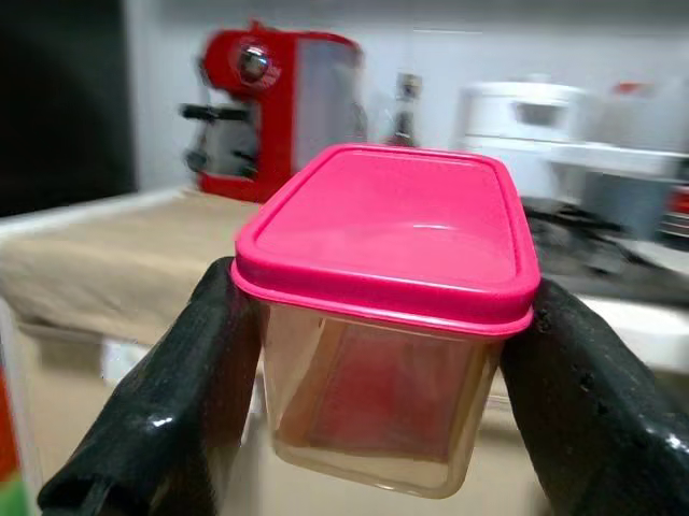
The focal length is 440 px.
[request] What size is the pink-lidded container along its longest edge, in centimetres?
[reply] 10.0
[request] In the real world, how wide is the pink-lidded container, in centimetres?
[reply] 4.8
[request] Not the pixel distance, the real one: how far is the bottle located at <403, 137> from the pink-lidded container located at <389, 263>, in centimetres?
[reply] 73.6
